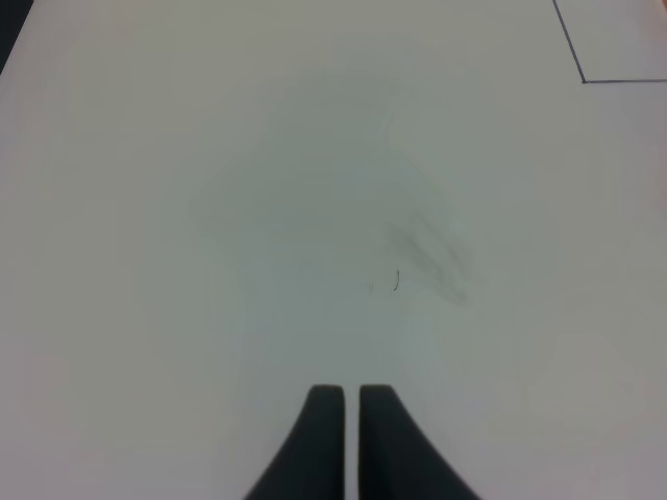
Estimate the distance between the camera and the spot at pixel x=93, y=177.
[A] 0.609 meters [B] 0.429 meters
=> B
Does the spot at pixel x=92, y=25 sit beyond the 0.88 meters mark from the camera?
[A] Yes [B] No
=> B
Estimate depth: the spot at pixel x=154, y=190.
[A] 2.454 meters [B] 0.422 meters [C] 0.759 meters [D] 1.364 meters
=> B
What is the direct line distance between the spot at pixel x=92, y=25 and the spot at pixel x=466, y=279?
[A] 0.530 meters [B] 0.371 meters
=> B
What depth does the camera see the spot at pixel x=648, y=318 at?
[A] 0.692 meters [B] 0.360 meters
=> B
